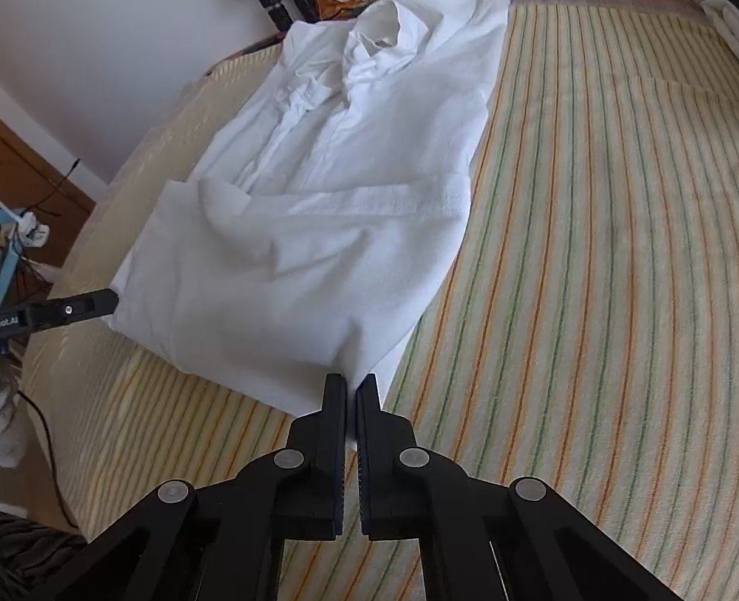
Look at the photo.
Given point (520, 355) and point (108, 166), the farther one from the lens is point (108, 166).
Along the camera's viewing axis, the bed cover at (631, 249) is 12.3 centimetres out.
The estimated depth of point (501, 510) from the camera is 6.4 centimetres.
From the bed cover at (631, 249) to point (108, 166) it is 168.6 centimetres.
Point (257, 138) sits 26.1 centimetres from the camera.
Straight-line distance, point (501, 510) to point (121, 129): 129.6 centimetres.
